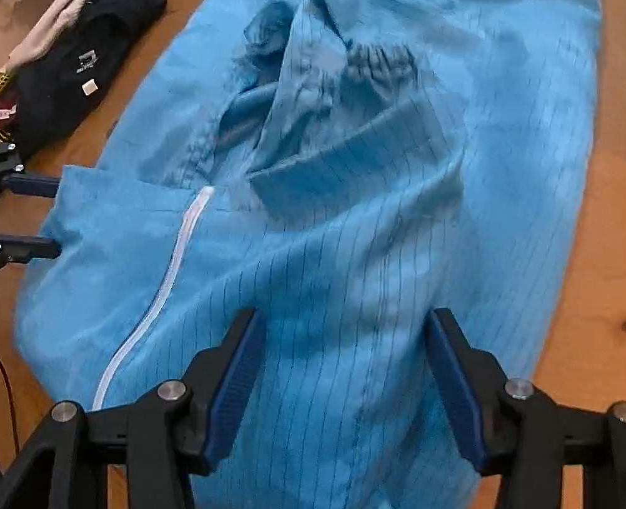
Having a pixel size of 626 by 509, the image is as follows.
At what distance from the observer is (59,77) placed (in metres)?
0.35

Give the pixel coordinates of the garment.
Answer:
(374,173)

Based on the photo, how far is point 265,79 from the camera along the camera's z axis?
21.6 centimetres

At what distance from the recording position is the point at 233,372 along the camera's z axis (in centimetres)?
9.2

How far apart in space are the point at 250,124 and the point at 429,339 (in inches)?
6.17

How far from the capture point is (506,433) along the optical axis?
0.07 m

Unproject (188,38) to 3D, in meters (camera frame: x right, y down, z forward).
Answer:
(-0.097, -0.159, 0.246)

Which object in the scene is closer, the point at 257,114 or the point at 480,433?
the point at 480,433

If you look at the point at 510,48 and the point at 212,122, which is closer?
the point at 510,48

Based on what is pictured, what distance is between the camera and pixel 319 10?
0.18 metres

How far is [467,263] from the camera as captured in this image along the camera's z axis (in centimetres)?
13.4

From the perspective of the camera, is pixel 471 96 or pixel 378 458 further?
pixel 471 96

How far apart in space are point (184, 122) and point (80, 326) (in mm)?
135

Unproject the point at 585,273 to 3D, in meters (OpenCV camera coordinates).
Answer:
(0.113, 0.011, 0.132)

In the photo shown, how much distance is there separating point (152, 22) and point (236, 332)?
1.456 feet

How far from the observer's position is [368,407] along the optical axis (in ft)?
0.36

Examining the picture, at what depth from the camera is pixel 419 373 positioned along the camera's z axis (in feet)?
0.39

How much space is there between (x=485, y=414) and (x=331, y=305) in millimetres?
58
